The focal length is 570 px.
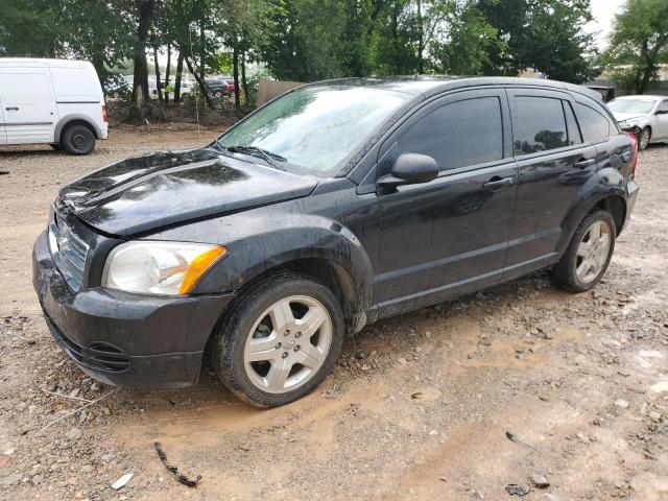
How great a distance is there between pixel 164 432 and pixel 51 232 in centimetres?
137

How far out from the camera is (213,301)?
2625mm

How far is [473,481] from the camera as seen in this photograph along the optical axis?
2570mm

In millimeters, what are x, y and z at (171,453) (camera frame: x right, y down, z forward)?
(-760, 951, 2670)

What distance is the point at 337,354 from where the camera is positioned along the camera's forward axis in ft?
10.5

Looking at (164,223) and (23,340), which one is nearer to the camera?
(164,223)

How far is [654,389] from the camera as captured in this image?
3381mm

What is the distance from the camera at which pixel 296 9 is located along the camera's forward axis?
65.8 feet

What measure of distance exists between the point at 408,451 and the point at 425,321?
1.51m

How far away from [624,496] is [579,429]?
48 cm

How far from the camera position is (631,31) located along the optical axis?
28.8m

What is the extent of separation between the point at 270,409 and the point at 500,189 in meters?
2.01

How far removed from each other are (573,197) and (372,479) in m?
2.76

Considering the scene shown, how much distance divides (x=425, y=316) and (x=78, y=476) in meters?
2.56

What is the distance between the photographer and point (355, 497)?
2.44 meters

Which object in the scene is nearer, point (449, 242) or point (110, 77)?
point (449, 242)

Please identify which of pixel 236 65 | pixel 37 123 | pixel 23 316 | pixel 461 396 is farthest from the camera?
pixel 236 65

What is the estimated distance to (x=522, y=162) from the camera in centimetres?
387

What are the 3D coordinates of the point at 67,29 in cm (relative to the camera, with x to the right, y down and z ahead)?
(-782, -647, 1670)

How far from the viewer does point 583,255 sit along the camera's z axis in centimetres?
464

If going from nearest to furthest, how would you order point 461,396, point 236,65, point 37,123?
point 461,396, point 37,123, point 236,65

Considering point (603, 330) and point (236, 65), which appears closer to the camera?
point (603, 330)

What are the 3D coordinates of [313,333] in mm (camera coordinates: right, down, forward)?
(-109, 444, 3049)
